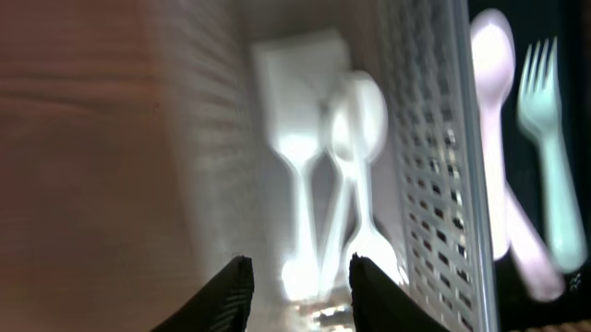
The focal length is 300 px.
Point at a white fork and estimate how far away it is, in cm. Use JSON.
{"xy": [540, 106], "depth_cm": 21.1}
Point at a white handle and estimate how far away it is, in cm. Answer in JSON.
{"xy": [565, 233], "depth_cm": 21.9}
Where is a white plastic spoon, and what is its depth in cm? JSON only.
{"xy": [493, 49], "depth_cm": 20.7}
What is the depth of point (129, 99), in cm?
22.7
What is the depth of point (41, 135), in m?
0.231
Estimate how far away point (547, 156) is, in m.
0.214
